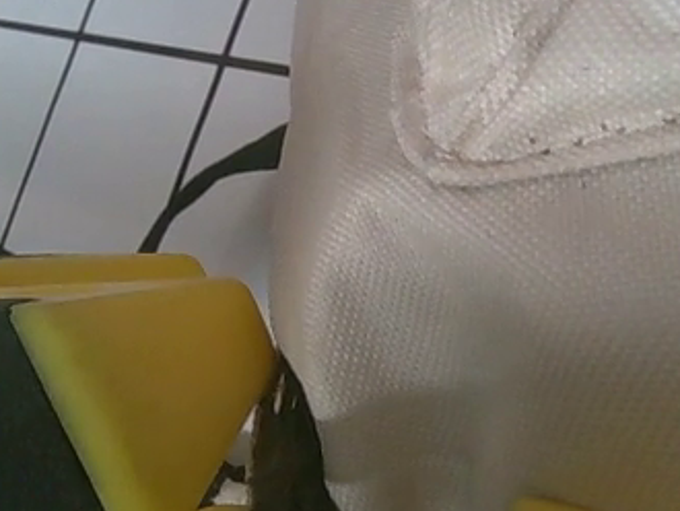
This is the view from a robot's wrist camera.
Q1. The point at 396,470 — depth?
A: 23 mm
B: 103 mm
C: 217 mm
D: 49 mm
A1. B: 103 mm

Q2. Depth estimate for the point at 503,95, please.
A: 86 mm
B: 168 mm
C: 44 mm
A2. A: 86 mm

Q3. Which of the point at 235,361 and the point at 73,411 is the camera farther from?
A: the point at 235,361
B: the point at 73,411
A3. A: the point at 235,361

